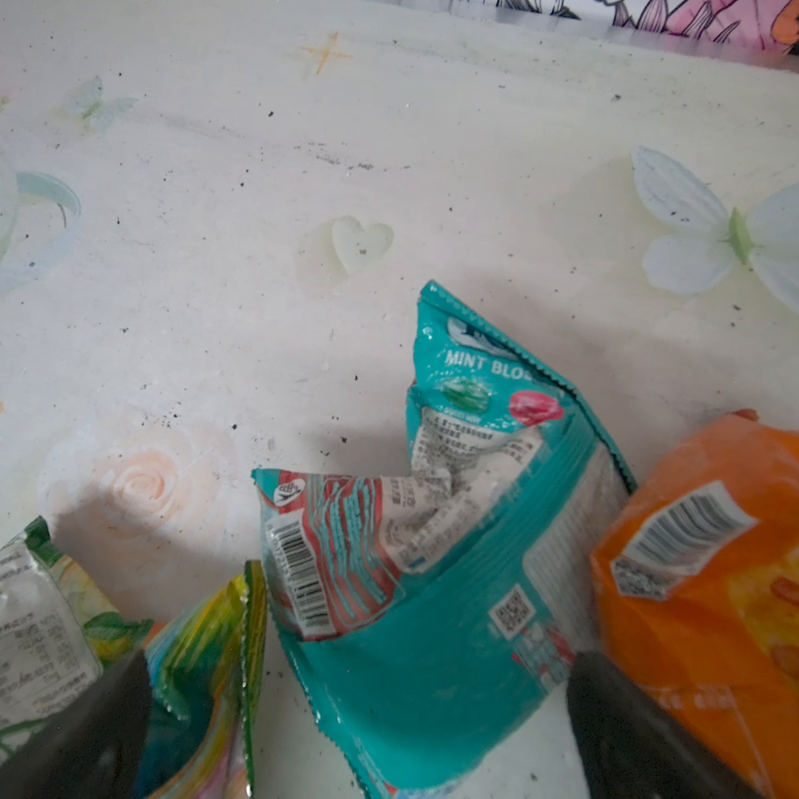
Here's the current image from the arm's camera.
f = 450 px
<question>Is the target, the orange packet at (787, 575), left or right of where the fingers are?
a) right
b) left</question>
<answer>a) right</answer>
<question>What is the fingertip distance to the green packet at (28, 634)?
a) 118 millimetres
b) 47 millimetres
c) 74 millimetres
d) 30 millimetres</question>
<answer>a) 118 millimetres</answer>
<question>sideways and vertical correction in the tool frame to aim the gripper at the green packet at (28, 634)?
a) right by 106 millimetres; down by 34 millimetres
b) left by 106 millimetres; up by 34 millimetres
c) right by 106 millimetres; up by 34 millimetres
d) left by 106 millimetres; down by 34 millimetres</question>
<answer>d) left by 106 millimetres; down by 34 millimetres</answer>
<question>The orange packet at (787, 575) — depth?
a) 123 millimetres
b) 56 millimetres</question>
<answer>a) 123 millimetres</answer>
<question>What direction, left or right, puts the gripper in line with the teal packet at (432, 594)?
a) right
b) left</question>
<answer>a) right</answer>
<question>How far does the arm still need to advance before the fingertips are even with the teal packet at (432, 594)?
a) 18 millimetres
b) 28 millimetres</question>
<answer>b) 28 millimetres</answer>
